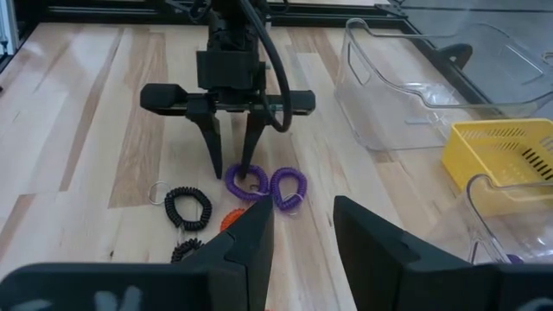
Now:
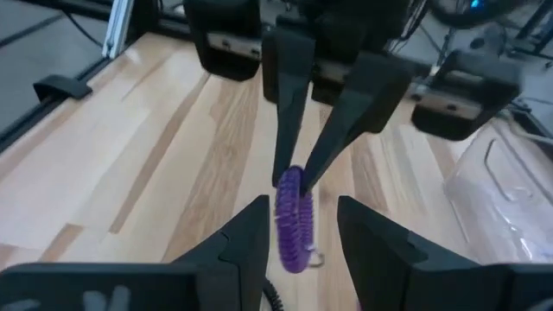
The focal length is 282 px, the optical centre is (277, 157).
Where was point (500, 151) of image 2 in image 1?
[354, 51]
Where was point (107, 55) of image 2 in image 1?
[5, 53]
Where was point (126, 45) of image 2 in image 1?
[22, 39]
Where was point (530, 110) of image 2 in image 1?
[406, 17]
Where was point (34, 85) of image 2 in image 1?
out of view
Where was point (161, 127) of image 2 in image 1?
[81, 104]
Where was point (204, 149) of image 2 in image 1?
[125, 112]
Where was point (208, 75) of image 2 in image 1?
[115, 50]
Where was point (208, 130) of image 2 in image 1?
[126, 96]
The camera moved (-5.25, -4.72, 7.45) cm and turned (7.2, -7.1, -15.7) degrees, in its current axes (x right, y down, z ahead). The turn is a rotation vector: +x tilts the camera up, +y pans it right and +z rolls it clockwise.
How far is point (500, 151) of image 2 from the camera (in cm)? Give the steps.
In image 1: (354, 51)
Lens distortion: small
Corrected for the turn = (354, 51) rotated by (-7.2, 7.1, 15.7) degrees = (411, 115)
Disparity in x = 411 - 500 = -89 px
Pixels from centre = 411 - 277 = 134 px
Depth = (focal length × move right - pixels from centre × move ahead) / disparity = (282 × (-5.25) - 134 × 7.45) / (-89) = (-1480.5 - 998.3) / (-89) = -2478.8 / (-89) = 27.9 cm
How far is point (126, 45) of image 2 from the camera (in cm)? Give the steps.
In image 1: (22, 39)
Lens distortion: small
Corrected for the turn = (22, 39) rotated by (-7.2, 7.1, 15.7) degrees = (120, 36)
Disparity in y = 36 - 45 = -9 px, too small to triangulate
Estimated depth ≈ 44.7 cm
